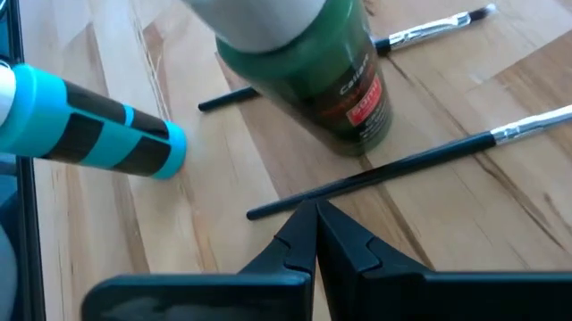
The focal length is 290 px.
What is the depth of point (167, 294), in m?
0.035
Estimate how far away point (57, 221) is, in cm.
20.5
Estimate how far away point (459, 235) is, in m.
0.104
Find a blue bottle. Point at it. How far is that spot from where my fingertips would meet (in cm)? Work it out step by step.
Where the fingertips would meet: pixel (319, 209), depth ≈ 10.9 cm
Blue bottle: pixel (64, 125), depth ≈ 11.0 cm
Forward = object depth − fingertip depth = 11.0 − 10.9 = 0.1 cm
Right of the fingertips ≈ -9.7 cm
Down from the fingertips ≈ -3.2 cm
Distance = √(forward² + right² + down²) = √(0.1² + (-9.7)² + (-3.2)²) = 10.2 cm
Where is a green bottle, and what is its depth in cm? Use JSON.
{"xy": [295, 45], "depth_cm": 5.5}
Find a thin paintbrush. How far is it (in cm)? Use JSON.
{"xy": [459, 148], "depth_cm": 10.7}
